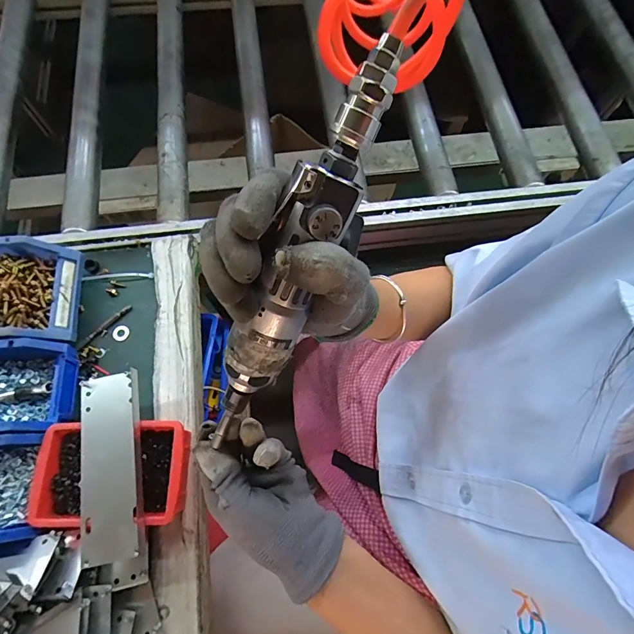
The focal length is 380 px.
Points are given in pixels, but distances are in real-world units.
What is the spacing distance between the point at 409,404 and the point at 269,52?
1086 millimetres

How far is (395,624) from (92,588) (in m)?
0.293

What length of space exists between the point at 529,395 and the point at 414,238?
1.467 feet

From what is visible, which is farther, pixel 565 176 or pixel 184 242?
pixel 565 176

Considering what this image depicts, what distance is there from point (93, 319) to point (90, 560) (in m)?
0.279

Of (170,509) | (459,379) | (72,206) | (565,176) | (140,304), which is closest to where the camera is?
(459,379)

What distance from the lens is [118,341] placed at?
49.6cm

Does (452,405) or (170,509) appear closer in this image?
(452,405)

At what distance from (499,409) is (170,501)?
0.321 m

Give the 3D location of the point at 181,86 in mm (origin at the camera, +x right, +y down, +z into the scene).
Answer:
(-254, -432, 717)

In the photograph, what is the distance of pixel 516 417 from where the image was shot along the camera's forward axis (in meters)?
0.239

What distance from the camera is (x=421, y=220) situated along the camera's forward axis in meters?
0.596

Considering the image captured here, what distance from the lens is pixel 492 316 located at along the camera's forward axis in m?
0.281

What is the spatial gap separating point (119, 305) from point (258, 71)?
0.519 m

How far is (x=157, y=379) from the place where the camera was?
47.9 centimetres

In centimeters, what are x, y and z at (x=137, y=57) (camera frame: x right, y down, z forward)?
(-45.1, -65.3, 96.3)

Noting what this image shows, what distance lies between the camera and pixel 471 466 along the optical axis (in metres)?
0.270

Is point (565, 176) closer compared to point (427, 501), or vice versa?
point (427, 501)

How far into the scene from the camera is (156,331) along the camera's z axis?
1.639 feet

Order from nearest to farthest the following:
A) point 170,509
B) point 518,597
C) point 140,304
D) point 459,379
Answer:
point 518,597, point 459,379, point 170,509, point 140,304

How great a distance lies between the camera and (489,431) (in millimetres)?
259

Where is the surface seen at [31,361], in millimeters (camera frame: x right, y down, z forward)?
(-343, 54, 460)

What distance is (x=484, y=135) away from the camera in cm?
91.3
